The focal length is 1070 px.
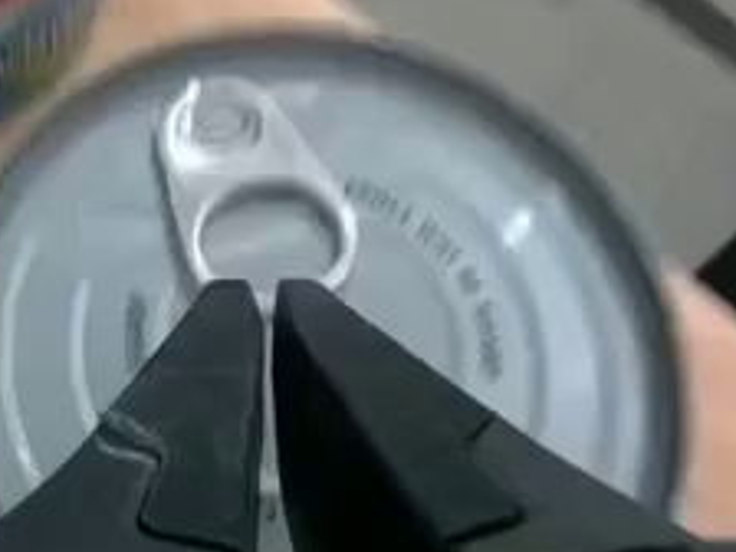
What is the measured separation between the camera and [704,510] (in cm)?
15.9

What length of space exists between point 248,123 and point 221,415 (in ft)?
0.21

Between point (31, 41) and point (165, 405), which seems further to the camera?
point (31, 41)

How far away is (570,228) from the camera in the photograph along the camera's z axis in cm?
13.8

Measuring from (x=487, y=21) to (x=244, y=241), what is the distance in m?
1.46

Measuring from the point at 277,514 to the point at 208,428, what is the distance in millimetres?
44

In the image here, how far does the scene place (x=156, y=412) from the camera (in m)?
0.07

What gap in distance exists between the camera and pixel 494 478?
70mm

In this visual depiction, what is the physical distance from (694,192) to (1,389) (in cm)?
142.3

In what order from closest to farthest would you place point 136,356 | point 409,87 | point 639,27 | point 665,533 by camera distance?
point 665,533, point 136,356, point 409,87, point 639,27

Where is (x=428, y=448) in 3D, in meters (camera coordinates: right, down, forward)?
(0.004, 0.011, 0.074)

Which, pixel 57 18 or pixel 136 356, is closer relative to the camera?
pixel 136 356

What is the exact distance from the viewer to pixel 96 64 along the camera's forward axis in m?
0.17

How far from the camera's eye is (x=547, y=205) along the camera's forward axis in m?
0.14

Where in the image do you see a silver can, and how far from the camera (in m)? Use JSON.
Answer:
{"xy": [451, 228], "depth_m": 0.134}

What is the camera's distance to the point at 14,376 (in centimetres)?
11.3

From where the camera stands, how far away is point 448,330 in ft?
0.42

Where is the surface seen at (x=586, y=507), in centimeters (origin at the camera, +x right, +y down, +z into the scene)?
(1.2, 1.3, 6.7)
